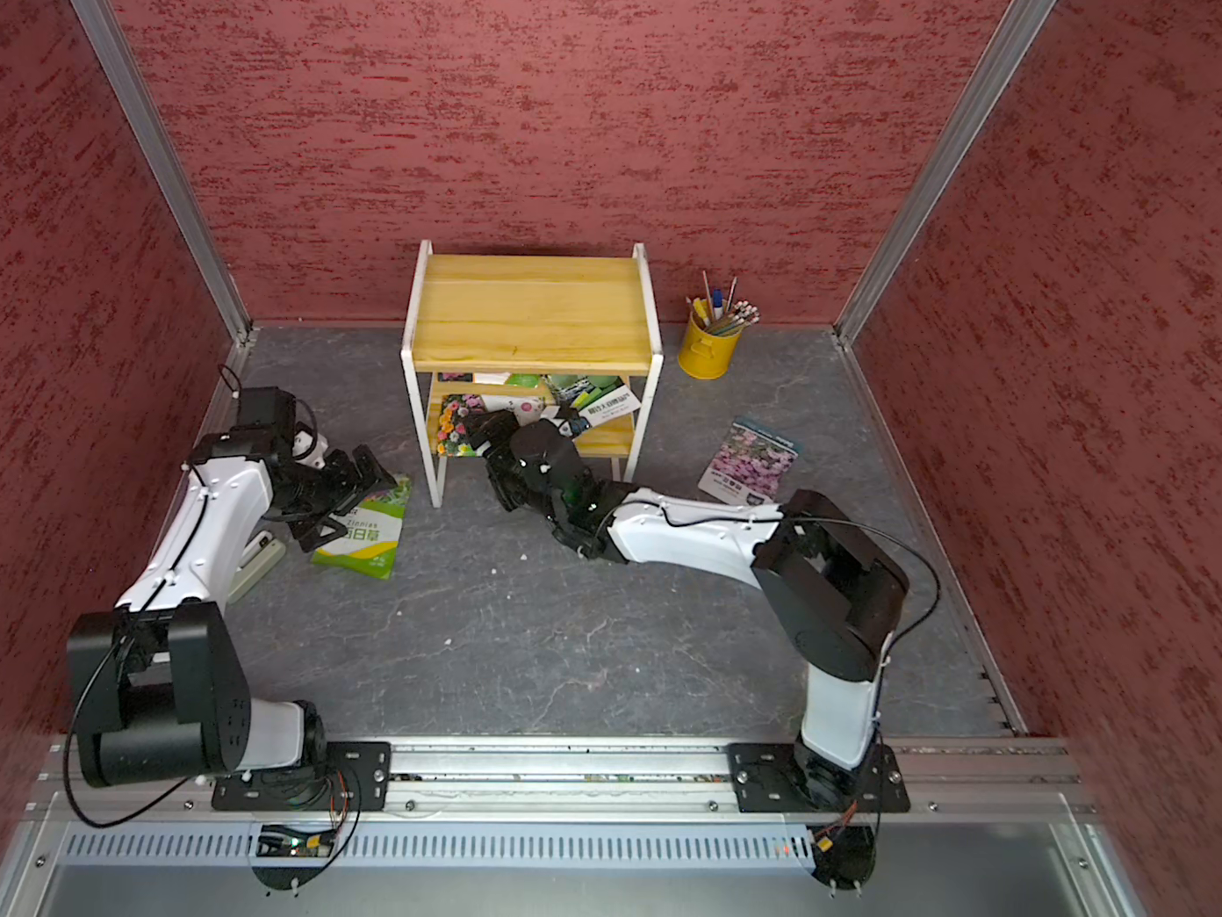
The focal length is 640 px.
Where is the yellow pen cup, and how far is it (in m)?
(709, 347), 1.088 m
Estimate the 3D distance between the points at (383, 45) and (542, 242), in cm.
40.1
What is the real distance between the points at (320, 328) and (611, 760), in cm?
87.7
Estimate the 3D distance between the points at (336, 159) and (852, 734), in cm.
99.1
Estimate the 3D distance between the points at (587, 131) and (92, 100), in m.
0.676
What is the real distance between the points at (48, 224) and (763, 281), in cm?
110.6
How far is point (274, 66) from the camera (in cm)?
88.6
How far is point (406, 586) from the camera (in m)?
0.910
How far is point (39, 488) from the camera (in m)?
0.748
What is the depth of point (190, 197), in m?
1.033
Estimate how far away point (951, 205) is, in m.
0.991
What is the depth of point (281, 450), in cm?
64.5
